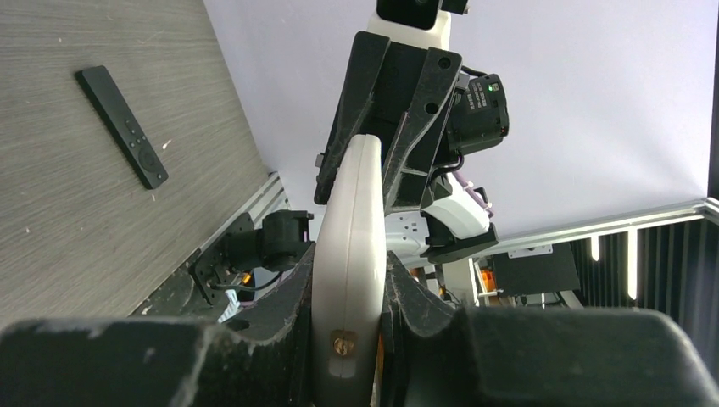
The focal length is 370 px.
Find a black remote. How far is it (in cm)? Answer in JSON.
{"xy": [96, 80], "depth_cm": 40.9}
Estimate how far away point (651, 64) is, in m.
0.711
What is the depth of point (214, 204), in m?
0.603
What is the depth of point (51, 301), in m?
0.326
